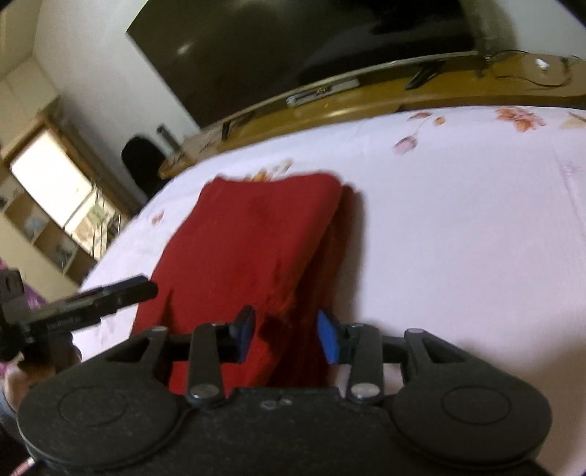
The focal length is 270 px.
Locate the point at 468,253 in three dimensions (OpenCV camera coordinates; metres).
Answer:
(0.140, 0.003, 0.177)

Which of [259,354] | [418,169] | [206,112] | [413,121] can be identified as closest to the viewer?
[259,354]

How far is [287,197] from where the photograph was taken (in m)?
0.264

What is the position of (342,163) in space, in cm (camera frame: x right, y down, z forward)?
(7.4, -11.1, 33.7)

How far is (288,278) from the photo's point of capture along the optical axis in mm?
171

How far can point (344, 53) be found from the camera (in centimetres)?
65.8

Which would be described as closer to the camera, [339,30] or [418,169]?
[418,169]

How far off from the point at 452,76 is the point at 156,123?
1888mm

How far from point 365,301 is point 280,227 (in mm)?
94

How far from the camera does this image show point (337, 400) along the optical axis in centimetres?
5.6

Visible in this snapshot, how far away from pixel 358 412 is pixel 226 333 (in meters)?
0.065

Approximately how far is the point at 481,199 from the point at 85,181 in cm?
415.2

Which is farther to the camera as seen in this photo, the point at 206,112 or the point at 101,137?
the point at 101,137

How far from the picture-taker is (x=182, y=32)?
758 mm

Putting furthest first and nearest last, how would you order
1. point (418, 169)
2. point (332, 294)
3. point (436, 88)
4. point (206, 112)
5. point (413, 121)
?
1. point (206, 112)
2. point (436, 88)
3. point (413, 121)
4. point (418, 169)
5. point (332, 294)

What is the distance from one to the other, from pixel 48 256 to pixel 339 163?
3139 millimetres

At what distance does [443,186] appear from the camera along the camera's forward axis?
23.0 cm

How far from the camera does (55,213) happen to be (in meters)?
2.632

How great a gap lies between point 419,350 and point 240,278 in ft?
0.501

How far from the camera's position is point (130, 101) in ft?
5.274

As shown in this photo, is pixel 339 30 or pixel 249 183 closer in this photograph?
pixel 249 183

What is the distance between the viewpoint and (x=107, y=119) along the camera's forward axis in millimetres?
1898

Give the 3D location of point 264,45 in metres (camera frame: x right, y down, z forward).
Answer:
(-0.067, -0.679, 0.730)
